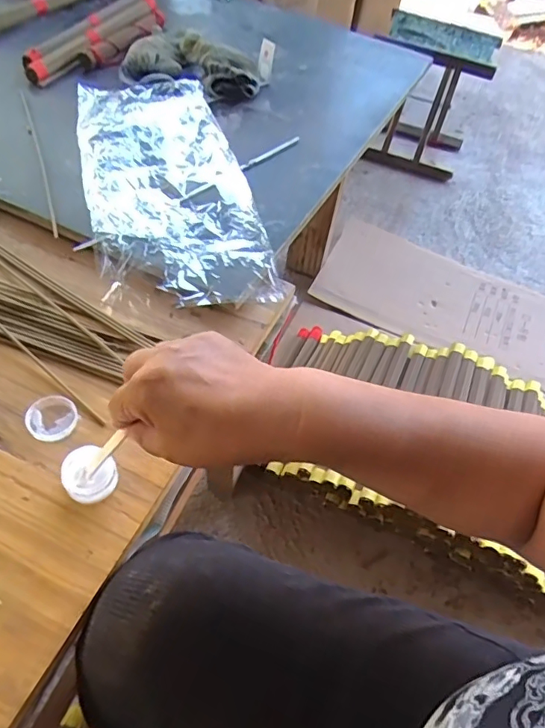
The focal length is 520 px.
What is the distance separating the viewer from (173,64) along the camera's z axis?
742 mm

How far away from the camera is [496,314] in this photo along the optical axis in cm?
114.3

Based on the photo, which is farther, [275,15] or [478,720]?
[275,15]

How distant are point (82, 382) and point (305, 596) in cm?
24.8

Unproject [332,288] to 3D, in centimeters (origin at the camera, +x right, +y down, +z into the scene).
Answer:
(12.8, -16.1, 110.2)

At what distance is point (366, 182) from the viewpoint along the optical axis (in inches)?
56.46

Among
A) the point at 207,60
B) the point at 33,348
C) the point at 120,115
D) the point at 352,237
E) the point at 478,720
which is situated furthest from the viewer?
the point at 352,237

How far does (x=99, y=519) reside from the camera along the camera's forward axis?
0.371m

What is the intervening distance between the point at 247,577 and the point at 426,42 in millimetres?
1471

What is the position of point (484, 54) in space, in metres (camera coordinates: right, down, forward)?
(0.557, -0.811, 1.360)

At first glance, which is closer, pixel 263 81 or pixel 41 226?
pixel 41 226

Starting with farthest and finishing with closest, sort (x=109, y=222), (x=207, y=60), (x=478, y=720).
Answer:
(x=207, y=60), (x=109, y=222), (x=478, y=720)

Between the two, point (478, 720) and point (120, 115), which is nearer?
point (478, 720)

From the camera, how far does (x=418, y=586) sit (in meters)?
0.779

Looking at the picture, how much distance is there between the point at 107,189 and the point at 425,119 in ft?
4.321

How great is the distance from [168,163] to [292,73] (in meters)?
0.330

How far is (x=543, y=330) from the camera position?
1.120 m

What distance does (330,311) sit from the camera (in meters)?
1.087

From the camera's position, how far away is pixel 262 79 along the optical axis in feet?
2.522

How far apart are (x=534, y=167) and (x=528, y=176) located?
0.058 meters

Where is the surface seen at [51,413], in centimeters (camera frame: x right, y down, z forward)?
(-17.7, 4.0, 41.5)

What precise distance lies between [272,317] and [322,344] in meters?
0.507

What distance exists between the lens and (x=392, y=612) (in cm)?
35.9
